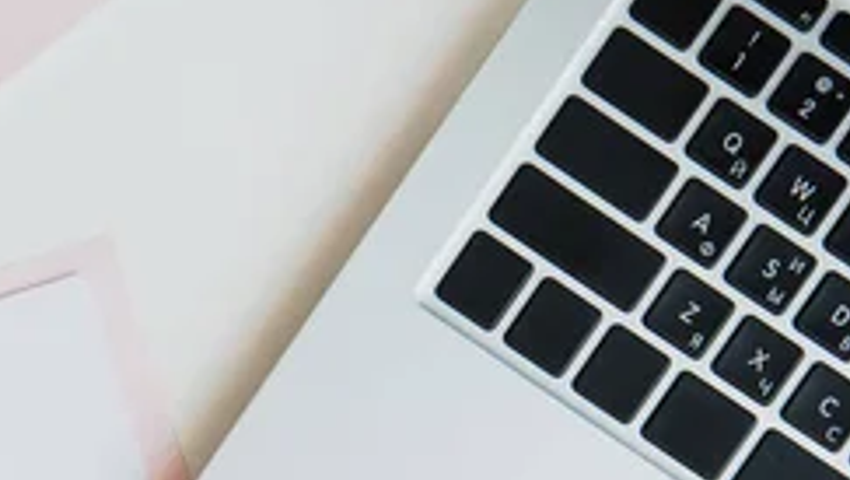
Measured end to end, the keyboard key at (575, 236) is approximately 36 mm.
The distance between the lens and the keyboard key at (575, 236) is 674 mm.
